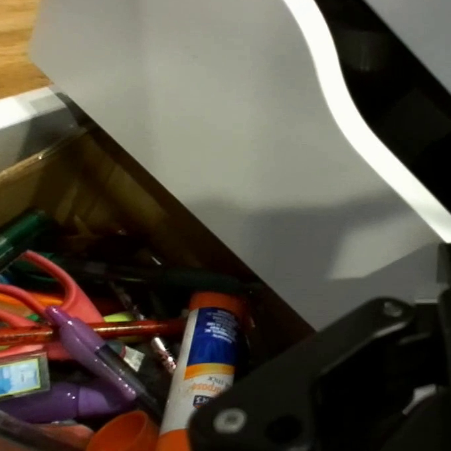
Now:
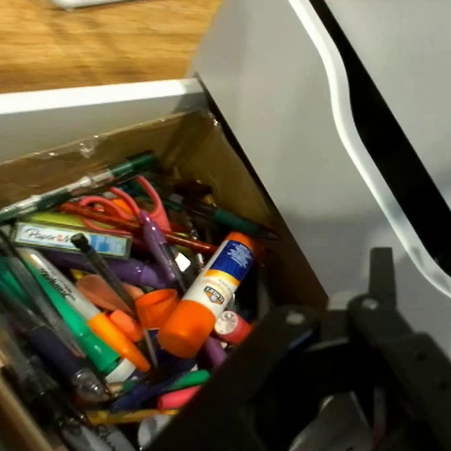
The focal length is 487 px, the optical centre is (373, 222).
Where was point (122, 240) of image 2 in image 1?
[30, 363]
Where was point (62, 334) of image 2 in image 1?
out of view
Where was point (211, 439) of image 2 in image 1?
on the gripper
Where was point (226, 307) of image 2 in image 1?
hidden
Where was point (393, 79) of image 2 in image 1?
[424, 15]
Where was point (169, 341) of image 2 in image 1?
out of view
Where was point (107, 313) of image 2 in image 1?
out of view
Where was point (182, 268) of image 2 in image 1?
[137, 367]
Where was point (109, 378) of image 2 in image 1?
out of view
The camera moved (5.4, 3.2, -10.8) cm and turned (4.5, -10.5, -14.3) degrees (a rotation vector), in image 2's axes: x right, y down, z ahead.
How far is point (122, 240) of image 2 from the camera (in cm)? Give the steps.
Match in image 1: (30, 363)
Lens distortion: small
Corrected for the turn = (30, 363) rotated by (-4.5, 10.5, 14.3) degrees = (119, 316)
Disparity in y = 316 - 240 = 76 px
Pixels from centre = 316 - 222 = 94 px
Depth = (focal length * move down - pixels from centre * move ahead) / disparity = (487 * 3.2 - 94 * (-10.8)) / 76 = (1558.4 - (-1015.2)) / 76 = 2573.6 / 76 = 33.9 cm
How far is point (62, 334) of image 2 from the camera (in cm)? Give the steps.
Match in image 1: out of view, so can't triangulate
Estimated depth: about 29.1 cm
